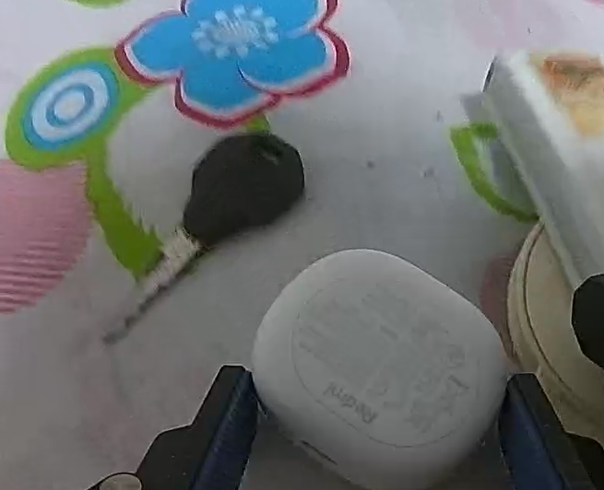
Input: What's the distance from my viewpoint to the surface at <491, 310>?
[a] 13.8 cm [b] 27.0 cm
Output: [a]
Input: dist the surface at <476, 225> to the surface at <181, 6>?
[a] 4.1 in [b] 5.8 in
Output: [b]
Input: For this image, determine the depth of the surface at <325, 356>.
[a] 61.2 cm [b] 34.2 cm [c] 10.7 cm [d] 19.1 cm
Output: [c]
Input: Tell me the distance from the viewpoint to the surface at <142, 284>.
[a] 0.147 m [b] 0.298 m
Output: [a]
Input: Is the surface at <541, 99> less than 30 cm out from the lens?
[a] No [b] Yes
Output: [b]
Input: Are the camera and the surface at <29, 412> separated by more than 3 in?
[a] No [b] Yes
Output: [b]
